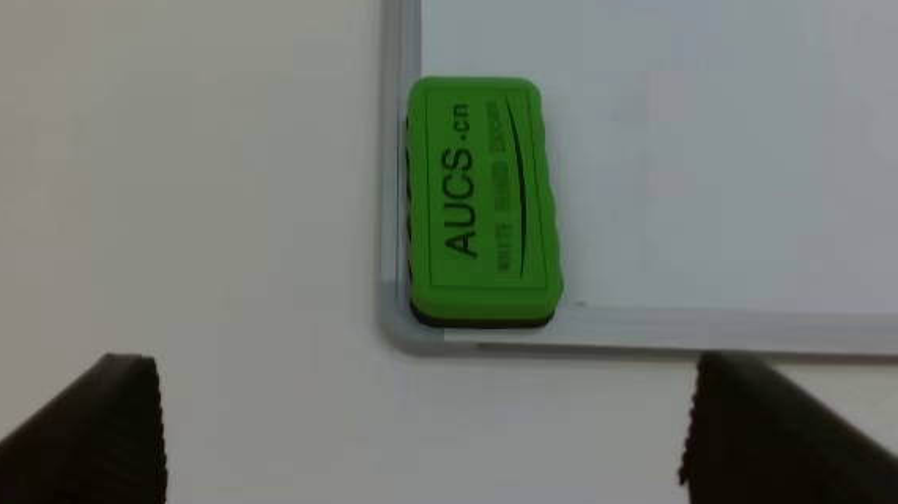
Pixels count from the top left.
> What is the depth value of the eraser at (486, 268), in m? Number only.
0.371
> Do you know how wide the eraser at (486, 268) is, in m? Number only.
0.058
